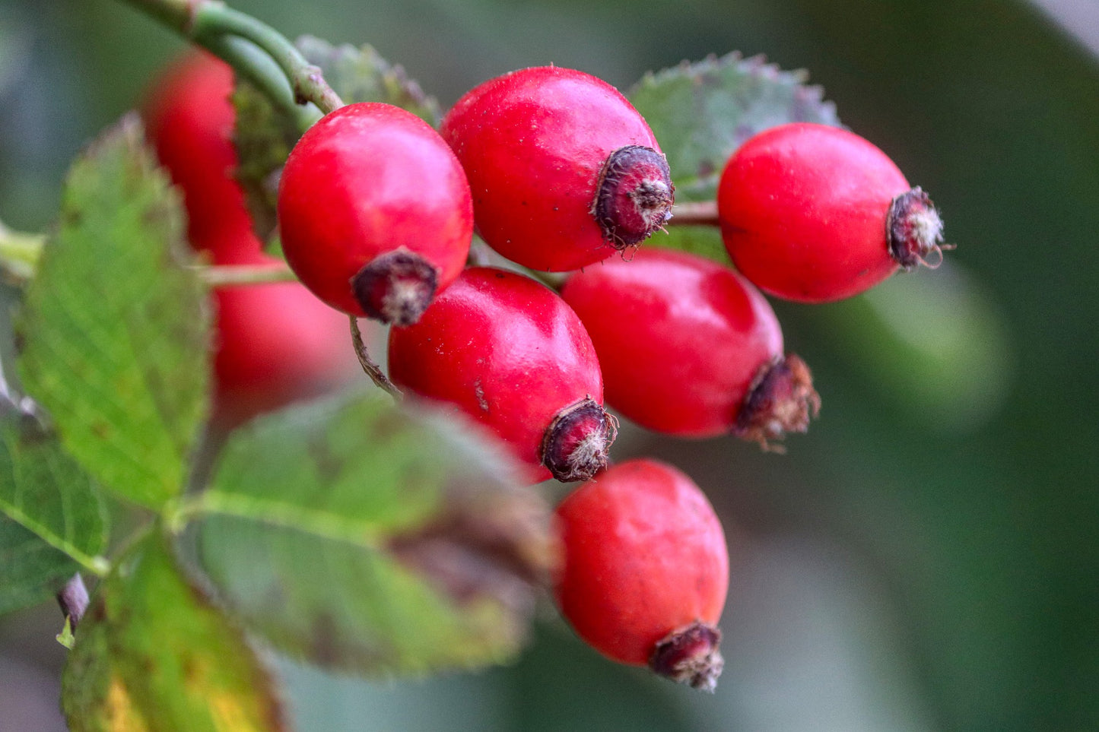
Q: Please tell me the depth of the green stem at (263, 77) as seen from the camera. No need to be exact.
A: 11 centimeters
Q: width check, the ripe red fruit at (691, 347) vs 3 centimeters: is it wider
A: no
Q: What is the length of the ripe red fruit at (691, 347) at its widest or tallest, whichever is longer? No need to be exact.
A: 2 centimeters
